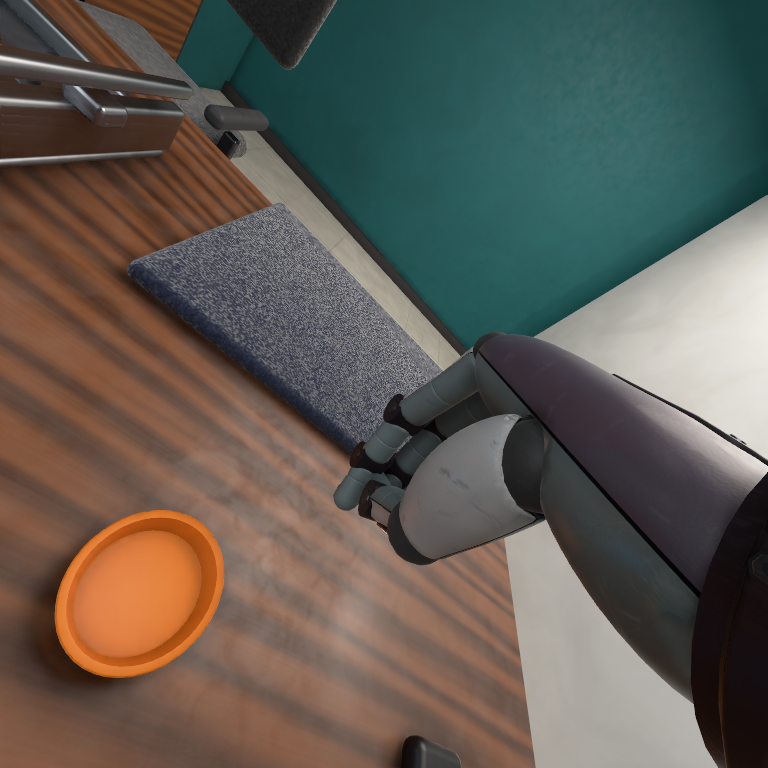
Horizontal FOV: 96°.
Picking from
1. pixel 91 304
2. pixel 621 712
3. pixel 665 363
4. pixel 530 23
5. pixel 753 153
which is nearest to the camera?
pixel 91 304

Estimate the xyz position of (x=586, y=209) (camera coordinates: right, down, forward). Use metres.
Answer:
(1.731, -1.491, 2.942)

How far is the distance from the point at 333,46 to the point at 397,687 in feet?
11.964

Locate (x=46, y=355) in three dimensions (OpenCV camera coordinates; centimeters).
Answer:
(-34.9, -2.9, 35.6)

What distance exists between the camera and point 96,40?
2.267 ft

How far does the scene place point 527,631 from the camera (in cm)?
168.0

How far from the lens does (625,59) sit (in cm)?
239.5

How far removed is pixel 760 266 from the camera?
210.5cm

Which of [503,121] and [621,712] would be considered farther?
[503,121]

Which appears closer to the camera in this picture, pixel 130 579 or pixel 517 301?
pixel 130 579

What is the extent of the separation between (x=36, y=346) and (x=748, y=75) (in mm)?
4047

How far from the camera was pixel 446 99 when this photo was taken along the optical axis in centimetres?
266.3

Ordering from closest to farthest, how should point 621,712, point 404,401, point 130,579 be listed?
1. point 404,401
2. point 130,579
3. point 621,712

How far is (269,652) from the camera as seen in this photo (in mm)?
366

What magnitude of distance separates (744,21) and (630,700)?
12.794 feet

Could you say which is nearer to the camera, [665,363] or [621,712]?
[621,712]

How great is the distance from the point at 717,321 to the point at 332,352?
99.80 inches

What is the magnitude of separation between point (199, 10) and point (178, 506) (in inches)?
116.45

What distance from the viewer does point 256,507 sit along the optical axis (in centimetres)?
43.8

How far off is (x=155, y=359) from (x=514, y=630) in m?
0.820

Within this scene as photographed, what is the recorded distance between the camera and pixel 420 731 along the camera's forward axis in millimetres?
445

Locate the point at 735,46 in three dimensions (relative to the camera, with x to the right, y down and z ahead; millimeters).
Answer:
(2333, -2240, 2285)

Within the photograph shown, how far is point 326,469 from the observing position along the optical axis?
1.826ft
